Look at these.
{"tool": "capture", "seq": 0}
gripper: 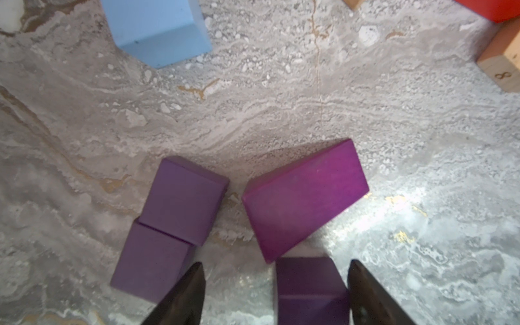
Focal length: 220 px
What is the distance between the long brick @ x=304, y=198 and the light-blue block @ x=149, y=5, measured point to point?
Around 9.3 centimeters.
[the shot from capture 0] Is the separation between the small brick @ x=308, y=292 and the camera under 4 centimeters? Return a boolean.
False
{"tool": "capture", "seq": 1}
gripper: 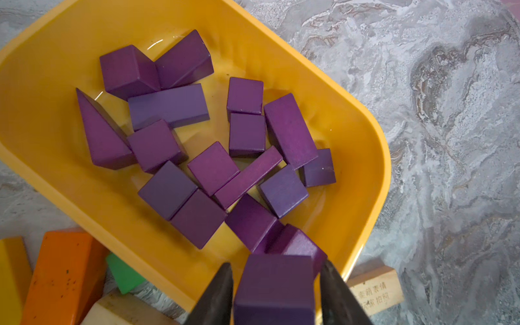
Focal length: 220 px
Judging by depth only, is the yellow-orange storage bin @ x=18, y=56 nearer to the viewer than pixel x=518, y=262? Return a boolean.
True
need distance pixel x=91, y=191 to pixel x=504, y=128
Around 42.2 centimeters.
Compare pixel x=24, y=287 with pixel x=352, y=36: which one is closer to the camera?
Pixel x=24, y=287.
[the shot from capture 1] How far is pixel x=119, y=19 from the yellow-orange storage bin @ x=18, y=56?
Around 6.7 centimeters.
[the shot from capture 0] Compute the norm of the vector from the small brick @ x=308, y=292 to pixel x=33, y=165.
Around 14.4 centimeters.
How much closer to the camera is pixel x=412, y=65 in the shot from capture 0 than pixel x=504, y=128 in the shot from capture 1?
13.8 centimeters.
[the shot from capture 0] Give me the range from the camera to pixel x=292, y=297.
Around 9.1 centimeters.
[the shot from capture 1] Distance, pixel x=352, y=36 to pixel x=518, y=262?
Around 29.2 centimeters.
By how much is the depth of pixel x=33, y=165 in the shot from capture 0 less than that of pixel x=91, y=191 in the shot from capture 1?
3.1 centimeters.
